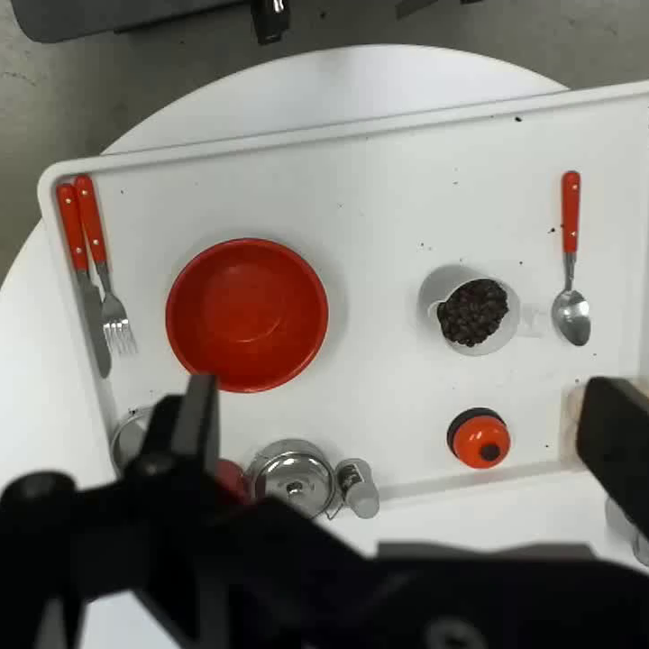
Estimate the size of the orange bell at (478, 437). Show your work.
Real span ≈ 6.9 cm
Edge pixels: (457, 416), (501, 460)
Span in pixels = √((501 - 457)² + (460 - 416)²) = 62 px
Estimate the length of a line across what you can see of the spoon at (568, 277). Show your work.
Real span ≈ 16.9 cm
Edge pixels: (562, 195), (573, 344)
Span in pixels = √((573 - 562)² + (344 - 195)²) = 149 px
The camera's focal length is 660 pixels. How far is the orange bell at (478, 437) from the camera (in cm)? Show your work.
Depth = focal length × real span / span in pixels = 660 × 6.9 / 62 = 73.5 cm
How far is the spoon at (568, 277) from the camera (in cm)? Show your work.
Depth = focal length × real span / span in pixels = 660 × 16.9 / 149 = 74.9 cm
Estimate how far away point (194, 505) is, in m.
0.105
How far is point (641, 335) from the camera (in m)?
0.758
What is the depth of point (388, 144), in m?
0.677
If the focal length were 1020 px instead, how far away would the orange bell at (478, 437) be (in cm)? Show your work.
Depth = focal length × real span / span in pixels = 1020 × 6.9 / 62 = 113.5 cm
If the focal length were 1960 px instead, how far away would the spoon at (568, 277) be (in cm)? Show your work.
Depth = focal length × real span / span in pixels = 1960 × 16.9 / 149 = 222.3 cm
